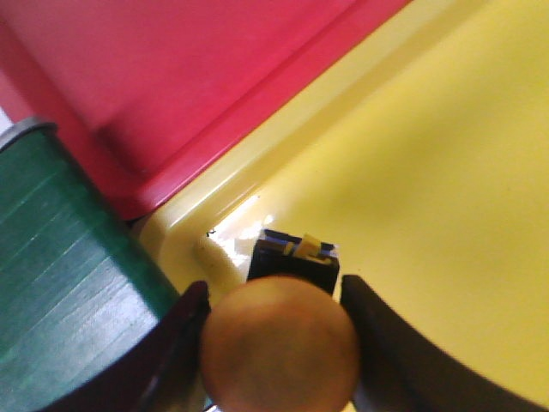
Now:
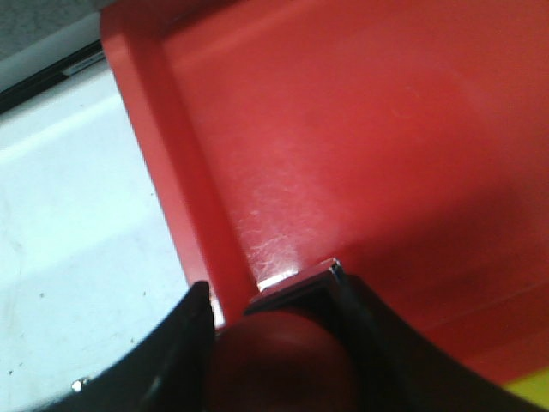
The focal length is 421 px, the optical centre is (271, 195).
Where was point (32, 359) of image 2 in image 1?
out of view
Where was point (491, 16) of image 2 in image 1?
out of view
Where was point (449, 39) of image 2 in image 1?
out of view
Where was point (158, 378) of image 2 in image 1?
on the gripper
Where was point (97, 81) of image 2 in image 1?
out of view
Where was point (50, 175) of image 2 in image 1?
out of view
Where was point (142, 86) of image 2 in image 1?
out of view
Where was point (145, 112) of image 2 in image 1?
out of view
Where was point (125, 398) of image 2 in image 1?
on the gripper
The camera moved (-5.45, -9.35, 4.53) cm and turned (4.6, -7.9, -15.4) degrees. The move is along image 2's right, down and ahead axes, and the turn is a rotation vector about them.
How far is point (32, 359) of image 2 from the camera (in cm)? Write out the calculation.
Match in image 1: out of view, so can't triangulate
Depth: about 25.5 cm
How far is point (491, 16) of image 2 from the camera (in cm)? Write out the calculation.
Match in image 1: out of view, so can't triangulate
Depth: about 22.8 cm
